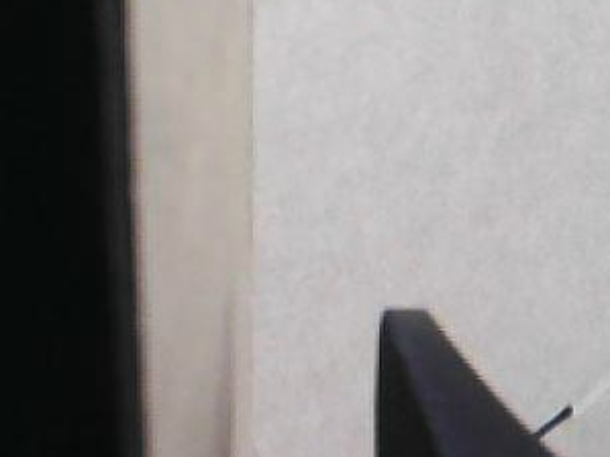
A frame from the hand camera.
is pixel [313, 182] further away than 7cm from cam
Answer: Yes.
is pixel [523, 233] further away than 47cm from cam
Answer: No.
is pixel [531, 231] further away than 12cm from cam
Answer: Yes.
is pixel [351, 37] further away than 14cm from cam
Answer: Yes.
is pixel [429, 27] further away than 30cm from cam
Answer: No.
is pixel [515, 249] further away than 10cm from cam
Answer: Yes.
